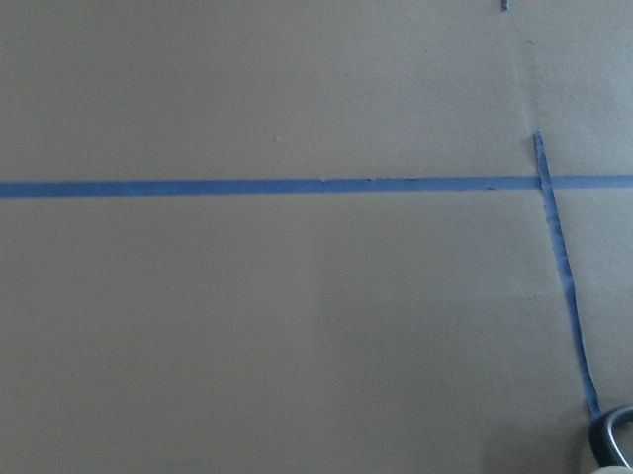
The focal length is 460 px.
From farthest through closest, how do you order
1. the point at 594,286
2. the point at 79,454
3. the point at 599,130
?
the point at 599,130 → the point at 594,286 → the point at 79,454

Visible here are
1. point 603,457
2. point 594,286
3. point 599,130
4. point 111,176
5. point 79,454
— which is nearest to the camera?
point 79,454

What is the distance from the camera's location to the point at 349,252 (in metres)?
0.292

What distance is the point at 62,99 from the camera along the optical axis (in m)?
0.276

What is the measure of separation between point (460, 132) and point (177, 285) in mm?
221

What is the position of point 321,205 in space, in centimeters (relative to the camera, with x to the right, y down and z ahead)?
(0.3, -2.1, 29.6)

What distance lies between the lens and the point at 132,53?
0.293 m

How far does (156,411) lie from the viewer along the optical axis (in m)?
0.245

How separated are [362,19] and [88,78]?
0.194 meters

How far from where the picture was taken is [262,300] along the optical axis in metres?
0.273

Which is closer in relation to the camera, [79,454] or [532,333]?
[79,454]

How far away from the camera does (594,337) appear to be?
0.316 m

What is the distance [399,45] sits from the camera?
33.9 cm

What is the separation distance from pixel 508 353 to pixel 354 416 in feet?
0.370

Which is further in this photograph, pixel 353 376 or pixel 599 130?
pixel 599 130

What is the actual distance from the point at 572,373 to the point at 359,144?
212 mm

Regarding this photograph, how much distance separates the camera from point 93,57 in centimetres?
28.6

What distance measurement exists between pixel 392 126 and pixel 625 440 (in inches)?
10.36

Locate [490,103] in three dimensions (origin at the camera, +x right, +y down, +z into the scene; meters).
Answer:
(0.130, -0.102, 0.344)

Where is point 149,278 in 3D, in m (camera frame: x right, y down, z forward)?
(-0.095, 0.023, 0.262)

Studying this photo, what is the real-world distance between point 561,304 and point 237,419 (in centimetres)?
23.0

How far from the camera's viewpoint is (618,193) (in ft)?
1.148

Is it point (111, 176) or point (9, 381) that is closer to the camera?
point (9, 381)
